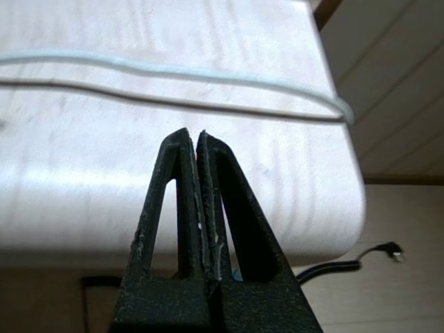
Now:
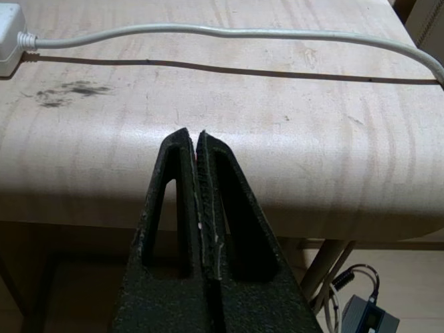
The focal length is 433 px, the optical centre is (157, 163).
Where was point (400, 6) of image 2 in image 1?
[322, 14]
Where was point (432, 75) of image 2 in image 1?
[339, 113]
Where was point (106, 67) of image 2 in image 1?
[2, 91]
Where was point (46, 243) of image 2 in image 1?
out of view
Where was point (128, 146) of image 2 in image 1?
[31, 202]
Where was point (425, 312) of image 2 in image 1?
hidden
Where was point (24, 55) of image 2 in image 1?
out of view
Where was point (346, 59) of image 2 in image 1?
[262, 88]
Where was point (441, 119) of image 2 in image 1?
[342, 167]
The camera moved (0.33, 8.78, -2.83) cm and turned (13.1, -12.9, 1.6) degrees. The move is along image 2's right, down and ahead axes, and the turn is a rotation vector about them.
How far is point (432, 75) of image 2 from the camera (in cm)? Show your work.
Same point in image 1: (339, 113)
Lens distortion: small
Without the rotation = (339, 113) rotated by (-13.1, 12.9, -1.6) degrees = (468, 206)
Disparity in y = 206 - 75 = 131 px
Pixels from centre = 206 - 163 = 43 px
Depth = (focal length × move down - pixels from centre × move ahead) / disparity = (433 × 8.78 - 43 × (-2.83)) / 131 = (3801.74 - (-121.69)) / 131 = 3923.43 / 131 = 29.9 cm
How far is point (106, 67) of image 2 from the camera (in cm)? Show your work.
Same point in image 1: (2, 91)
Lens distortion: small
Without the rotation = (2, 91) rotated by (-13.1, 12.9, -1.6) degrees = (106, 195)
Disparity in y = 195 - 67 = 128 px
Pixels from centre = 195 - 163 = 32 px
Depth = (focal length × move down - pixels from centre × move ahead) / disparity = (433 × 8.78 - 32 × (-2.83)) / 128 = (3801.74 - (-90.56)) / 128 = 3892.3 / 128 = 30.4 cm
